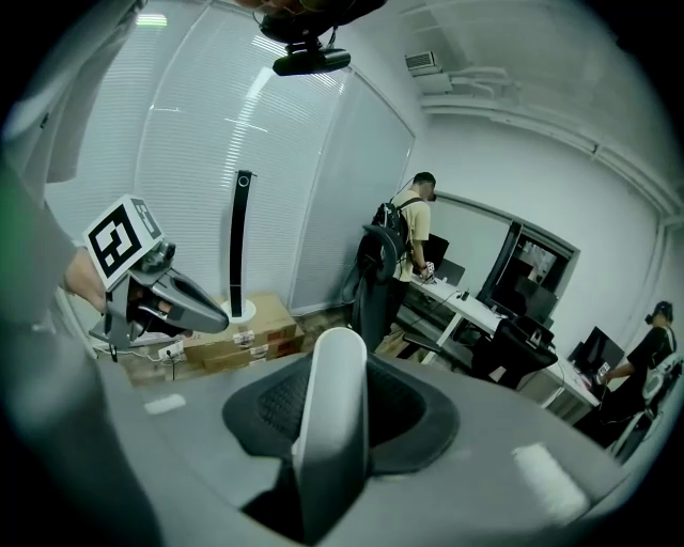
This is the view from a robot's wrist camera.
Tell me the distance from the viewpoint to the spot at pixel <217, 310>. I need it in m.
0.18
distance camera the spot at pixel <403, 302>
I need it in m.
2.54
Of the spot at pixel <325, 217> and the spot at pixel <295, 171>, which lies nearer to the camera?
spot at pixel <295, 171>
